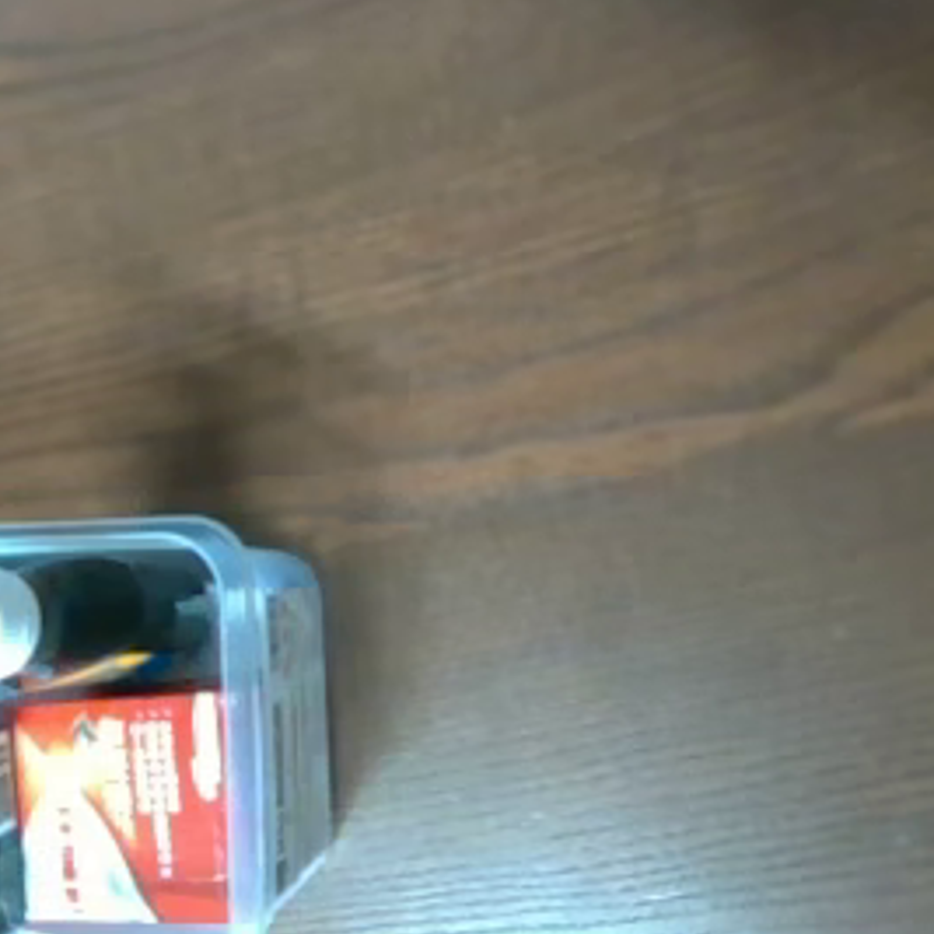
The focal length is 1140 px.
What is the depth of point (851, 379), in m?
0.36
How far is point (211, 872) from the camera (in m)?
0.33
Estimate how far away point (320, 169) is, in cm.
41.7
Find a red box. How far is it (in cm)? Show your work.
Location: (117, 753)
Opposite edges: (118, 699), (124, 923)
Span in pixels = √((124 - 118)² + (923 - 699)²) = 224 px
True span ≈ 6.6 cm
Depth = focal length · true span / span in pixels = 1140 · 6.6 / 224 = 33.6 cm
